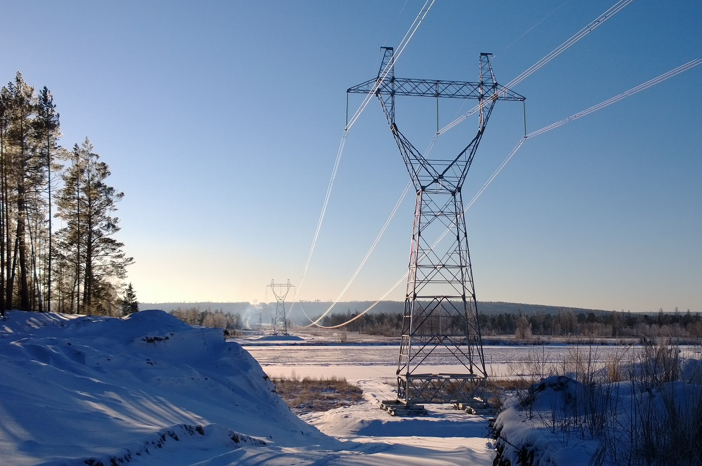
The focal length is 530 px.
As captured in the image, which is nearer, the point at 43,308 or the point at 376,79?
the point at 376,79

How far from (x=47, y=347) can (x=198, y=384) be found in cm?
389

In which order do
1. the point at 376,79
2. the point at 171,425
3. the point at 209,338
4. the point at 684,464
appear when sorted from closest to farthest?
the point at 684,464 → the point at 171,425 → the point at 209,338 → the point at 376,79

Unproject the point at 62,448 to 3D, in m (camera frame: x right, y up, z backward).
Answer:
(-3.57, -2.67, -6.51)

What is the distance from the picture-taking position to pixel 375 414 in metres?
22.5

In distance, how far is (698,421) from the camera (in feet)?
16.1

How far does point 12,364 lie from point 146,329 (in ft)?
25.1

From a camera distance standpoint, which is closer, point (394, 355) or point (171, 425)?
point (171, 425)

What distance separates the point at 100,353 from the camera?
13.5 meters

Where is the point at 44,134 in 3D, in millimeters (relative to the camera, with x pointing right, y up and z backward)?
(-19389, 6258, -33250)

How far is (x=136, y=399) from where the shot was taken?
10.5 m

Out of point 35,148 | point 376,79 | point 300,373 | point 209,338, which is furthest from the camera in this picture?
point 300,373

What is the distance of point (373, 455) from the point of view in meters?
9.73

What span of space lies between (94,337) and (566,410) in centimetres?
1338

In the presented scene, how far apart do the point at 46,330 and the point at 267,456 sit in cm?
1284

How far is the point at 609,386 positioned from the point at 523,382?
7.41 feet

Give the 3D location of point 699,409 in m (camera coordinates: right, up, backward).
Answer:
(3.35, -1.70, -5.04)

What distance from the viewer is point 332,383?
35625 mm

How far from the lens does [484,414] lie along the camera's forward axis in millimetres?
23344

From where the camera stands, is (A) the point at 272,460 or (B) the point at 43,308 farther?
(B) the point at 43,308

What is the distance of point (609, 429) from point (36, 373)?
9339mm

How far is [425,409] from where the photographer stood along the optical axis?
2425cm

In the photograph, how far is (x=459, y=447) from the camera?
12.2m
